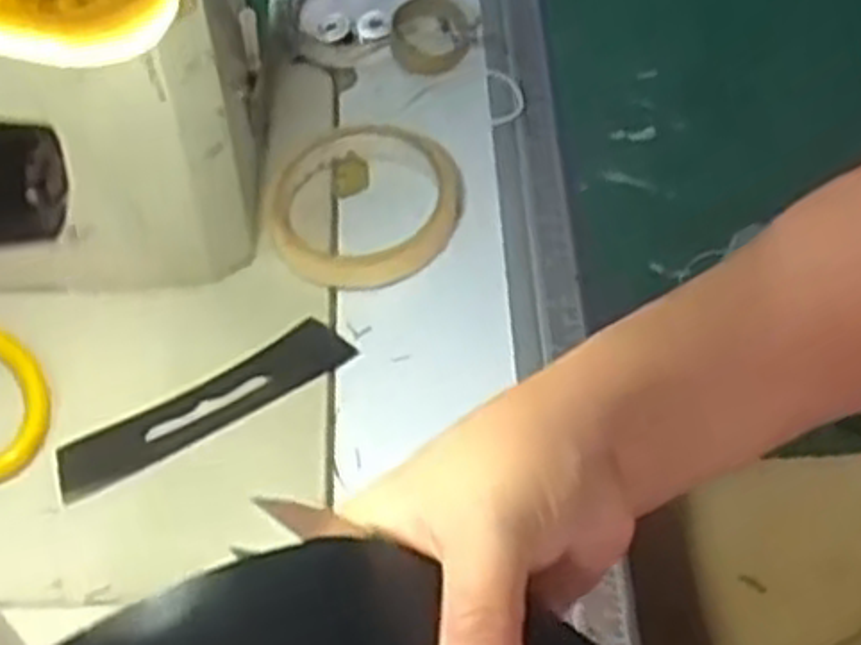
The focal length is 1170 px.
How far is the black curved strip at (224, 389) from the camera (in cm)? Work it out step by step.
Opposite edges: (59, 482), (340, 335)
True size ~ 13.3 cm
Size in pixels = sqrt((340 - 59)**2 + (482 - 335)**2) = 317 px
Distance from the camera = focal length * true size / size in pixels = 1170 * 13.3 / 317 = 49.1 cm
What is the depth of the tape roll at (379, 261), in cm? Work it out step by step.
Opposite edges: (264, 208), (463, 207)
True size ~ 9.2 cm
Size in pixels = sqrt((463 - 264)**2 + (208 - 207)**2) = 199 px
Distance from the camera = focal length * true size / size in pixels = 1170 * 9.2 / 199 = 54.1 cm
